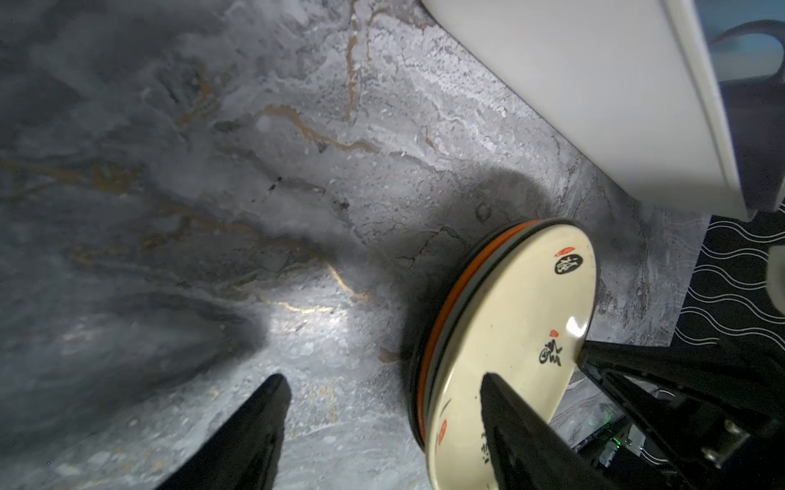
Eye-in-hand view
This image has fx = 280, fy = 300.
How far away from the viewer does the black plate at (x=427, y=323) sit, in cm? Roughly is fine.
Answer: 15 cm
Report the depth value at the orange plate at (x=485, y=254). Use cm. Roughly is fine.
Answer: 14 cm
